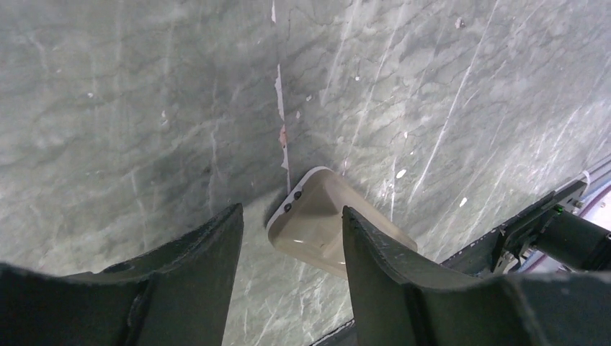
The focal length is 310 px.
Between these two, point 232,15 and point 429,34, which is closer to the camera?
point 232,15

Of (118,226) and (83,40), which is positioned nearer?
(83,40)

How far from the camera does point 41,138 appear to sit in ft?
0.326

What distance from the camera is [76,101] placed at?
3.94 inches

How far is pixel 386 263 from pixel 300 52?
95mm

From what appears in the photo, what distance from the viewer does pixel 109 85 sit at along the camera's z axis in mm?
103

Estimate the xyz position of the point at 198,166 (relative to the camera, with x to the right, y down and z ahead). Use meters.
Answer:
(-0.045, -0.003, 0.132)

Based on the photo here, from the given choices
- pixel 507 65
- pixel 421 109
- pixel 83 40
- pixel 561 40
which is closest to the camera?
pixel 83 40

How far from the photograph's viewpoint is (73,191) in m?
0.111

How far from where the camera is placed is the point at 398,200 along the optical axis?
0.730 ft

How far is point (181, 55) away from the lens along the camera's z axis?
0.110m

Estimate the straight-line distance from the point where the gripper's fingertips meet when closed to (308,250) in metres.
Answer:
0.031

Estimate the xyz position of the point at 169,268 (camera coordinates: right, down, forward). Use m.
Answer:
(-0.032, 0.022, 0.073)

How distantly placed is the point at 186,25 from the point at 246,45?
0.89 inches

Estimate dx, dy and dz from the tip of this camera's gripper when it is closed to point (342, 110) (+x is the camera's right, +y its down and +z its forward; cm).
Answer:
(2.5, -5.0, 1.0)

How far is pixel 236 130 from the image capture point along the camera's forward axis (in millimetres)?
134

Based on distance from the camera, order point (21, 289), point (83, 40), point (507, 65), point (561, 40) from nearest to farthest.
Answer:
point (21, 289) < point (83, 40) < point (507, 65) < point (561, 40)

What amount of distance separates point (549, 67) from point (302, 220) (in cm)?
24.9

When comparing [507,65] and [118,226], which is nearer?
[118,226]

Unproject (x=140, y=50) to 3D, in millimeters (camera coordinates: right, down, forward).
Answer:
(-55, -42, 103)

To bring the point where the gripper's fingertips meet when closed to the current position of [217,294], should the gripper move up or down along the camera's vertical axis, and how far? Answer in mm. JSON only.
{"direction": "down", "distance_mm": 23}

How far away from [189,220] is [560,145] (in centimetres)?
40.2

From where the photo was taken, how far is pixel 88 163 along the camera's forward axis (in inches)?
4.32

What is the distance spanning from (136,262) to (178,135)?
57mm

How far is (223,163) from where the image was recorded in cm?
13.8

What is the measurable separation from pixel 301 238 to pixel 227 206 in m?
0.043

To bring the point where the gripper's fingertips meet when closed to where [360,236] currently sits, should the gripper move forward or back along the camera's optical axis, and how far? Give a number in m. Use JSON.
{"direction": "back", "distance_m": 0.047}
